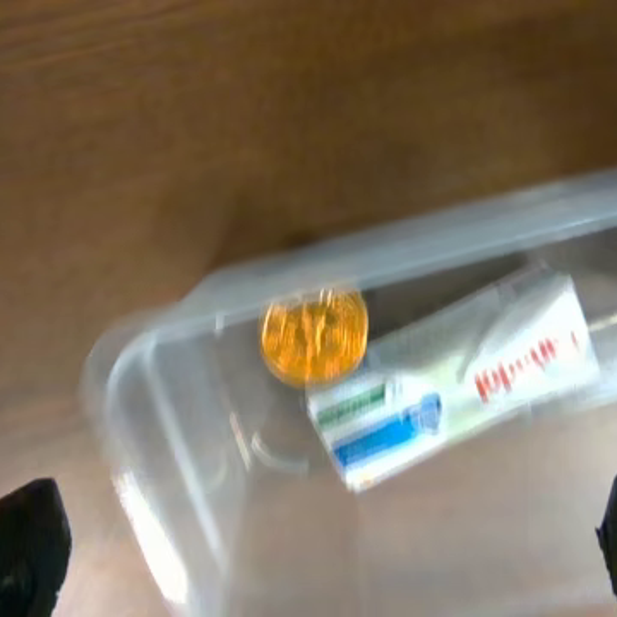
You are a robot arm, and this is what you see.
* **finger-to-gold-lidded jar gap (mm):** 114
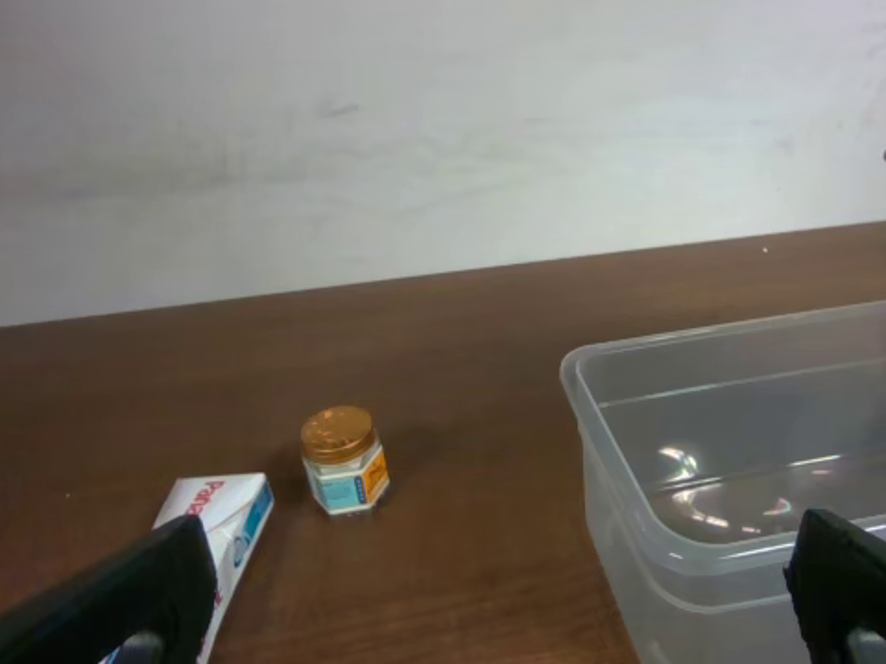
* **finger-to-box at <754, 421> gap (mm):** 264
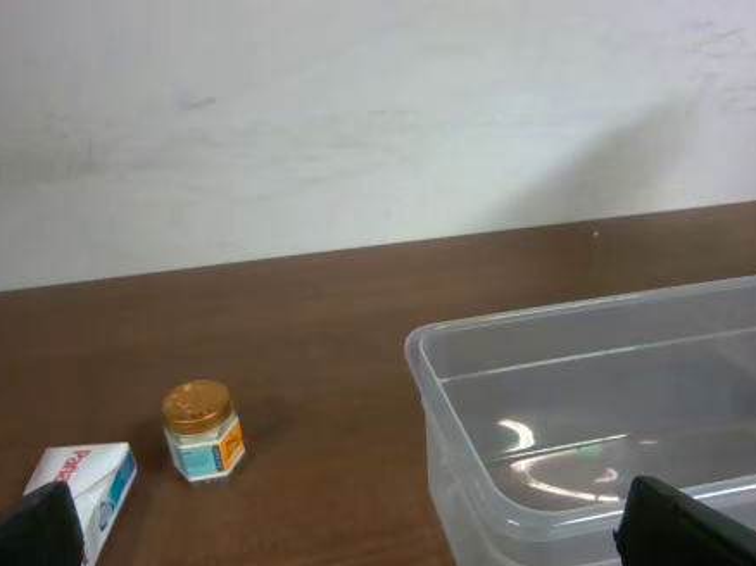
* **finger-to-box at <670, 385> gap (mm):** 300
